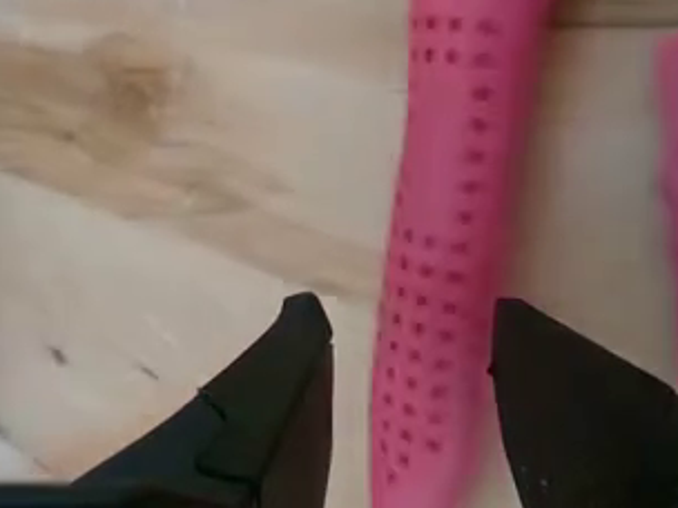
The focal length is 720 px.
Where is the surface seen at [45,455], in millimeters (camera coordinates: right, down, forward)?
(-91, 62, 231)

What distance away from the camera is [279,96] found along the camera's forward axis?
5.96 inches

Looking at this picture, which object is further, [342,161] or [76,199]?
[76,199]

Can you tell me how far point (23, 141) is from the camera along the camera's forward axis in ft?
0.697

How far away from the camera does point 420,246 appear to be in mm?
120

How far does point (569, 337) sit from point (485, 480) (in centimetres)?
5.7

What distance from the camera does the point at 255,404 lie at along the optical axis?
0.234 feet

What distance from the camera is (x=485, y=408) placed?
0.129 m

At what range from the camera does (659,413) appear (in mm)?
69

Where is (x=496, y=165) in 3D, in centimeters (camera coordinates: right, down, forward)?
(2.5, -1.4, 11.5)

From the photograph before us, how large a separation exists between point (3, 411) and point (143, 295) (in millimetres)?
90

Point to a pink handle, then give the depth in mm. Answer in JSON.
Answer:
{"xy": [449, 221], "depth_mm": 117}

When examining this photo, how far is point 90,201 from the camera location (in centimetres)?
19.7

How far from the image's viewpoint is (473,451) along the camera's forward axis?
0.129 meters

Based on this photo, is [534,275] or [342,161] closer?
[534,275]

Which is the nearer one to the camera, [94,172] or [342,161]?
[342,161]

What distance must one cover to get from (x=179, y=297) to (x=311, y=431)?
0.367ft

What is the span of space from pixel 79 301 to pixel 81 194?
0.101ft
